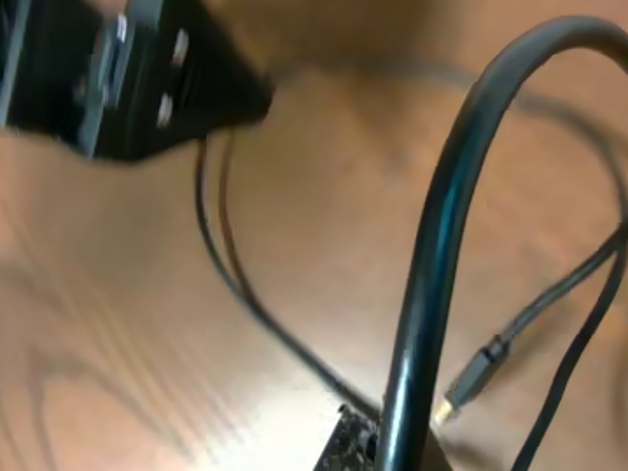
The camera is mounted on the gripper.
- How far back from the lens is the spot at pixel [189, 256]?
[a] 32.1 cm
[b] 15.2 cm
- a
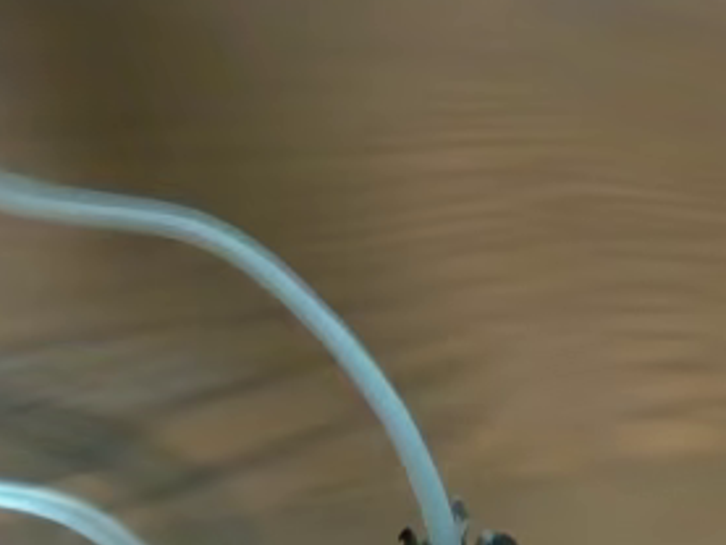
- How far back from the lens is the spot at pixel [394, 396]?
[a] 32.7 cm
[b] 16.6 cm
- a
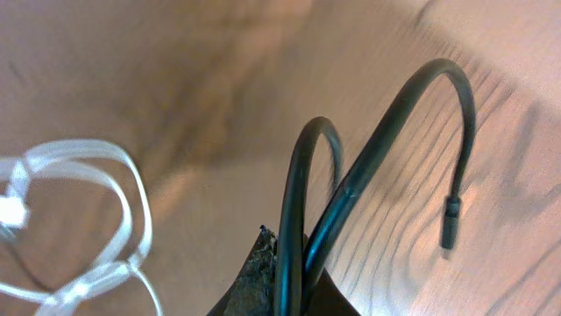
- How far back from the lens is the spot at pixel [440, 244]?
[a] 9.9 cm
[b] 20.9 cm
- b
